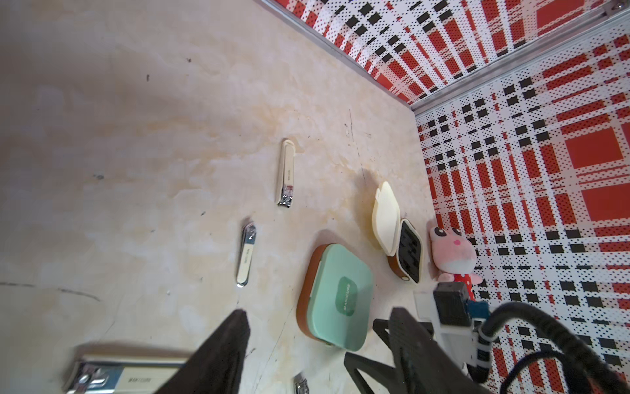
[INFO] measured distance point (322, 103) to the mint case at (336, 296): 0.285 m.
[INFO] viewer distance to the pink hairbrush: Not in frame.
